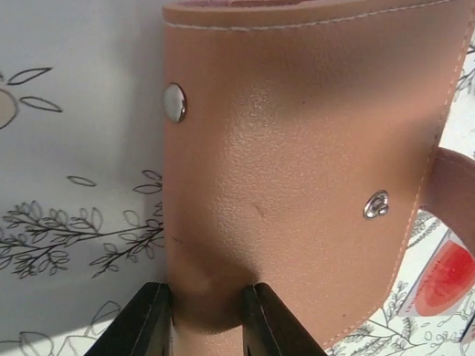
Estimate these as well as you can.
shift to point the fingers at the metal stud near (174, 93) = 0.7 cm left, then 5.3 cm up.
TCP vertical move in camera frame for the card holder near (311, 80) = Up.
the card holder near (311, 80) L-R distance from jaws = 1.9 cm right.
